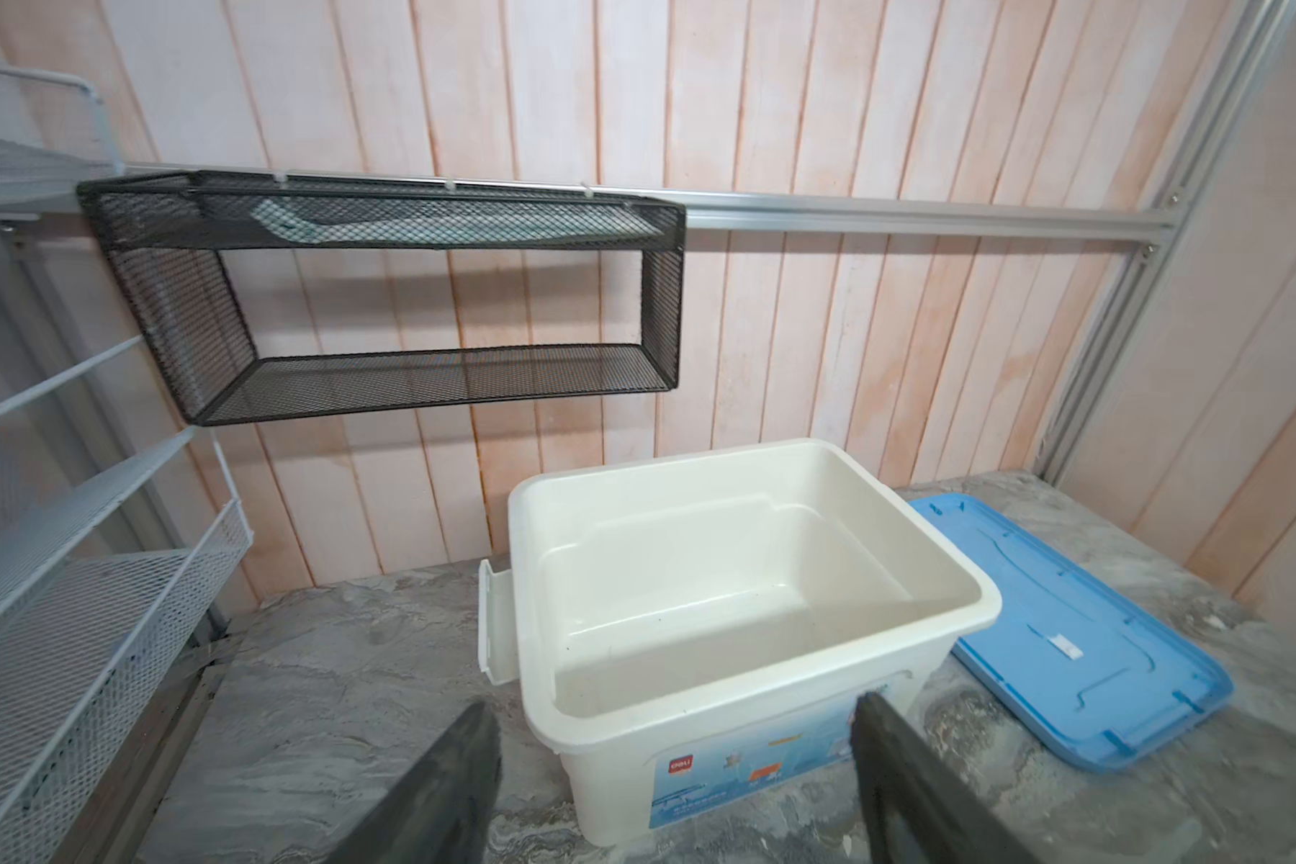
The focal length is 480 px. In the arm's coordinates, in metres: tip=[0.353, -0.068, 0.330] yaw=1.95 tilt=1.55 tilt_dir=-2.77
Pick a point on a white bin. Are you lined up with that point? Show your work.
White bin: pixel (982, 599)
Spot straight below the gripper: below the image
Offset right in the image ≈ 0.220 m
Offset up in the image ≈ 0.186 m
Image right, in the arm's axes = (cos(yaw), sin(yaw)) = (cos(1.95), sin(1.95)) = (-0.370, 0.929)
Image up, in the arm's axes = (-sin(yaw), cos(yaw)) = (-0.929, -0.370)
Move = offset right * image right + offset up * image up = 0.220 * (-0.370, 0.929) + 0.186 * (-0.929, -0.370) = (-0.254, 0.136) m
Target = tip + move = (0.353, -0.068) + (-0.254, 0.136) = (0.099, 0.068) m
Distance to move = sqrt((-0.254)^2 + 0.136^2) = 0.288 m
Lined up (within 0.02 m)? 0.288 >= 0.02, so no
